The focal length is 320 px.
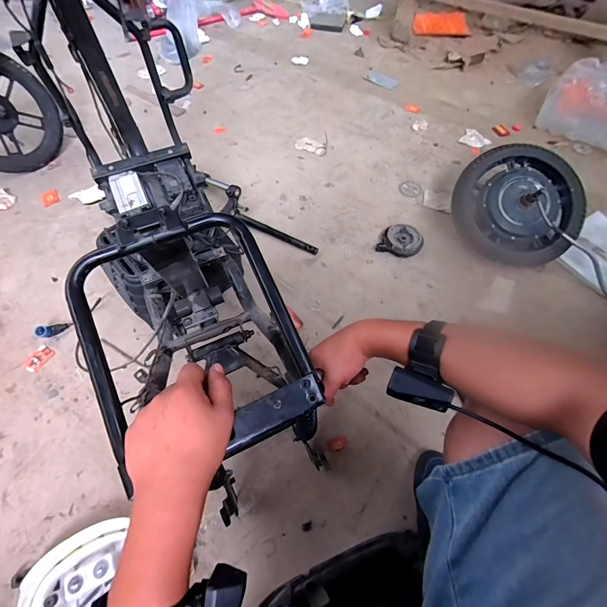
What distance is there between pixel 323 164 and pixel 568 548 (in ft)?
4.294

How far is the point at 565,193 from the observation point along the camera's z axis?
1.117 metres

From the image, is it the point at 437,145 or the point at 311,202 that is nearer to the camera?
the point at 311,202

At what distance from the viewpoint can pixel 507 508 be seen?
357 millimetres

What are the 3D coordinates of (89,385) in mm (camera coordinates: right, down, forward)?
(-564, 217, 846)

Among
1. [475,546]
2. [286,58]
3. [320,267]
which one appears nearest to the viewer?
[475,546]

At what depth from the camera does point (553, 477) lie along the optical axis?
0.343 m

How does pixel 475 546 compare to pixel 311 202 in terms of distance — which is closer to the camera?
pixel 475 546

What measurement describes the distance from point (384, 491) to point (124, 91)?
6.932 ft

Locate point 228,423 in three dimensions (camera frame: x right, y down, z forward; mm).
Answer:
(-71, 114, 304)

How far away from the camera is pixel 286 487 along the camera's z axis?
2.394 feet

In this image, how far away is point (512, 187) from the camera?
1053mm

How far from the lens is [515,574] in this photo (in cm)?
34.5

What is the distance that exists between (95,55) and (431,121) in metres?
1.458

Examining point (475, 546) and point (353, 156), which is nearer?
point (475, 546)

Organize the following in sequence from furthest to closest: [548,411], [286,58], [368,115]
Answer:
[286,58], [368,115], [548,411]

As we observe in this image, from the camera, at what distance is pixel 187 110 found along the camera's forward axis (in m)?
1.594

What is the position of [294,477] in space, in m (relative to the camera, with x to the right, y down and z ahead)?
(-0.021, 0.399, 0.739)

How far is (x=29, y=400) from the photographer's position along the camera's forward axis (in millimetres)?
830

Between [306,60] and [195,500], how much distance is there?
7.326 feet

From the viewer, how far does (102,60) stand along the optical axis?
65.6 centimetres

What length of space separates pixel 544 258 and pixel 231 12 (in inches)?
95.93

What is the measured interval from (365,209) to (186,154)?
66.5cm
